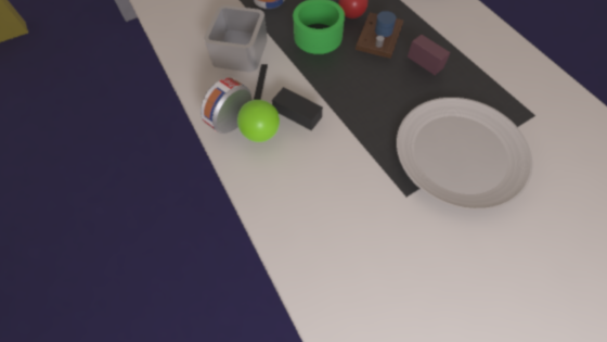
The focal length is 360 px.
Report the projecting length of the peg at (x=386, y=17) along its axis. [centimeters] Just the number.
3

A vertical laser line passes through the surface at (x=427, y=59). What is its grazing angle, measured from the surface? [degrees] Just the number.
1

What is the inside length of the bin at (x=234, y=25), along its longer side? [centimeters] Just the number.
9

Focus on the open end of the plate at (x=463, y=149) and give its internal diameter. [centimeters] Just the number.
20

